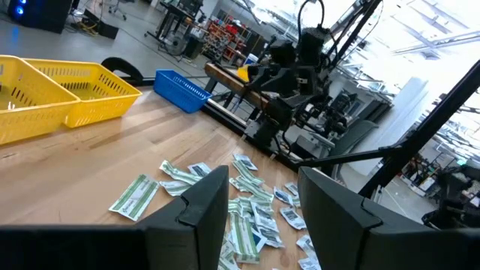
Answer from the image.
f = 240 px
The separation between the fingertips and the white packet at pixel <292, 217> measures 0.424 metres.
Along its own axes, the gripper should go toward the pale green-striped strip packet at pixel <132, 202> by 0.149 metres to the left and 0.128 metres down.
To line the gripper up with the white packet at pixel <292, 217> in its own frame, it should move 0.093 metres to the right and 0.268 metres down.
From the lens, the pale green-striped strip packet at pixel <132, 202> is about 0.307 metres away.
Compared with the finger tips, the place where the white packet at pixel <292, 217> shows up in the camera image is lower.
